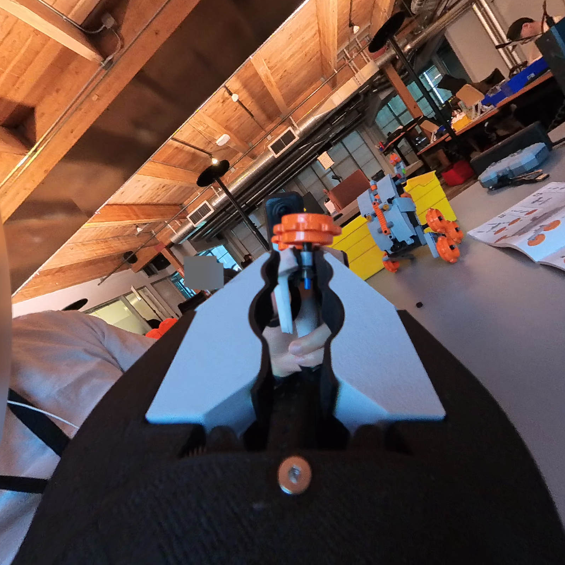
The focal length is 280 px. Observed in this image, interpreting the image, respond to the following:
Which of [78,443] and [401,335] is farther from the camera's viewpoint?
[401,335]

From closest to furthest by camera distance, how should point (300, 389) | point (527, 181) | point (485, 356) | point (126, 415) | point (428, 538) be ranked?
1. point (428, 538)
2. point (126, 415)
3. point (485, 356)
4. point (300, 389)
5. point (527, 181)

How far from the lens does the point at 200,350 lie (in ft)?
0.268

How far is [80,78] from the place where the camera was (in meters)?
2.824

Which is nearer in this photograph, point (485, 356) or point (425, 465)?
point (425, 465)

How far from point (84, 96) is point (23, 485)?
368.5 centimetres

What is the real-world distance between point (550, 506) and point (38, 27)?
3353 millimetres

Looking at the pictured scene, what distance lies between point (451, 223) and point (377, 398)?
42.6 centimetres

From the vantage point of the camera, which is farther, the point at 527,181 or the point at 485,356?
the point at 527,181

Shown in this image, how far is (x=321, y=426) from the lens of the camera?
26.1cm

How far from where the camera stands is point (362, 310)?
9.3 cm

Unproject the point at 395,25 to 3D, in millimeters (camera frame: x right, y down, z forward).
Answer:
(1098, -2458, 2614)

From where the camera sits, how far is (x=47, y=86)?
284.8cm

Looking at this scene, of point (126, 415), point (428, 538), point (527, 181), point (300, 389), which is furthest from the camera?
point (527, 181)

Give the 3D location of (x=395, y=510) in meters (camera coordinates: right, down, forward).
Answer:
(0.019, 0.037, 0.045)

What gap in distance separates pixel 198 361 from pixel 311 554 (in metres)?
0.049

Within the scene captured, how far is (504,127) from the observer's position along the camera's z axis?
9.443 ft

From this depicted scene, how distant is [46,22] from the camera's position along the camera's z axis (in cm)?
215.0

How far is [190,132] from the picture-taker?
5064mm

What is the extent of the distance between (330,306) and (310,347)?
0.519 ft

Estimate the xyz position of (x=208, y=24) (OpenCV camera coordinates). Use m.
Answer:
(-0.640, -2.292, 2.536)

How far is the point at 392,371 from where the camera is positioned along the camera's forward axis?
0.236 feet

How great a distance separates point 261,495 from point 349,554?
15mm
